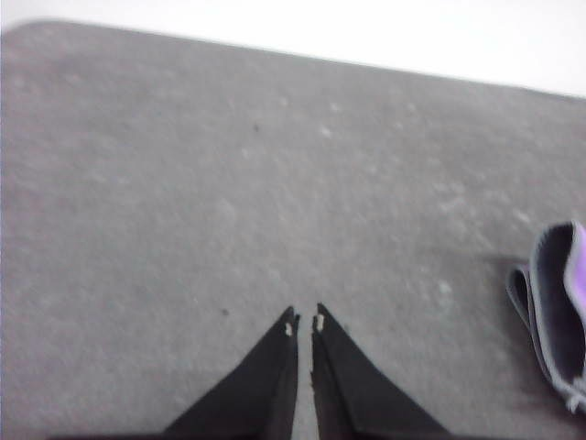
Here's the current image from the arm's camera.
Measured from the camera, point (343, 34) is 26.0 inches away.
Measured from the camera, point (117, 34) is 24.5 inches away.
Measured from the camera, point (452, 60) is 27.2 inches away.
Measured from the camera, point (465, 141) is 20.1 inches away.
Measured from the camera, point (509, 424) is 8.6 inches away.
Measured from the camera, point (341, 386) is 3.2 inches away.
